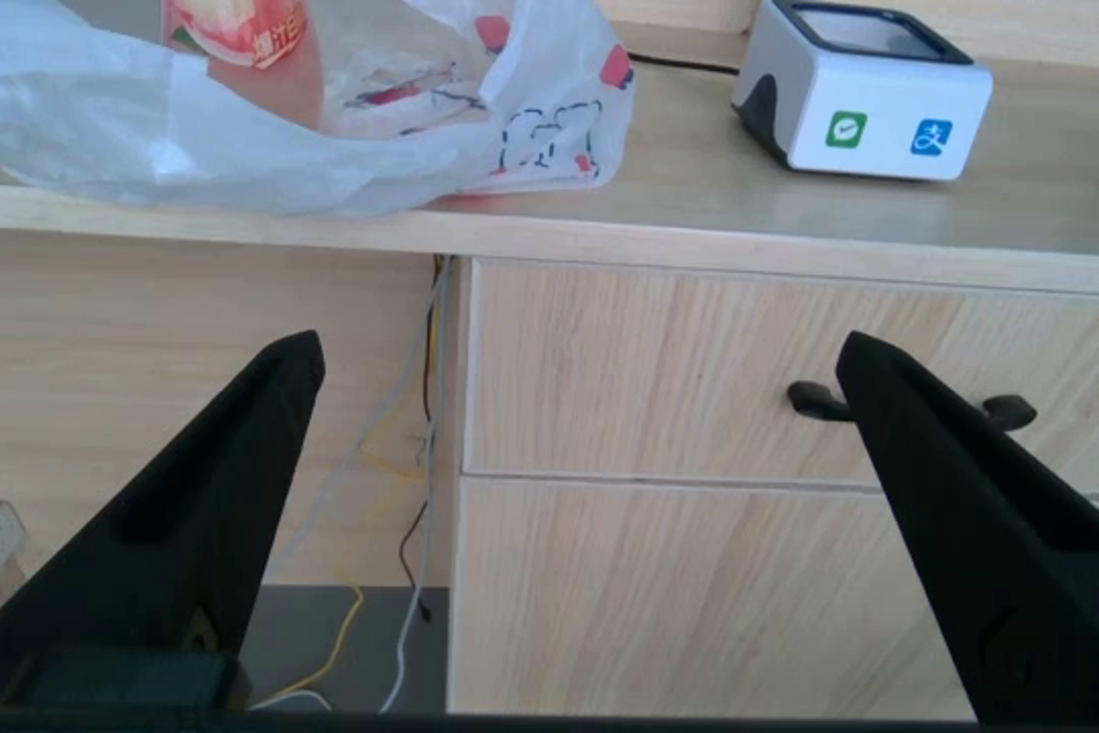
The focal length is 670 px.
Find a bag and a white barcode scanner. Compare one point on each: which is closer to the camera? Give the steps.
Bag: pixel (96, 113), depth ≈ 17.8 cm
White barcode scanner: pixel (859, 100), depth ≈ 32.6 cm
Depths: 17.8 < 32.6
Closer to the camera: bag
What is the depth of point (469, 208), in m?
0.280
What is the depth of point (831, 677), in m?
0.529
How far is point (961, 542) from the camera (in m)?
0.092
